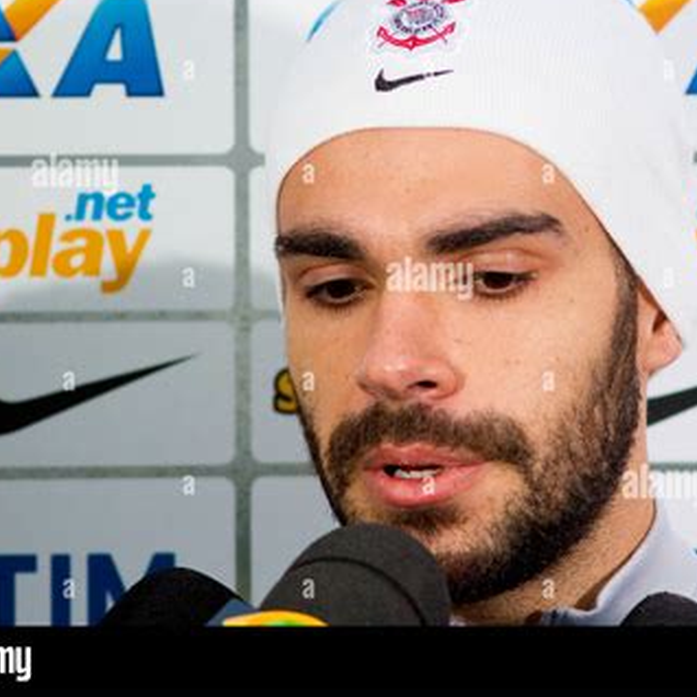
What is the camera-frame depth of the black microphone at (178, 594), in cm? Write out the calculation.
Edges: (97, 624), (241, 599)
Real span parallel to the image plane ≈ 5.5 cm
Span in the image = sqrt((241 - 97)^2 + (624 - 599)^2) = 146 px
Focal length ≈ 2850 px
Distance from the camera = focal length * real span / span in the image = 2850 * 5.5 / 146 = 107.4 cm
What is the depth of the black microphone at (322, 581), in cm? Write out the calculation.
Edges: (221, 622), (451, 620)
Real span parallel to the image plane ≈ 8.0 cm
Span in the image = sqrt((451 - 221)^2 + (622 - 620)^2) = 230 px
Distance from the camera = focal length * real span / span in the image = 2850 * 8.0 / 230 = 99.1 cm
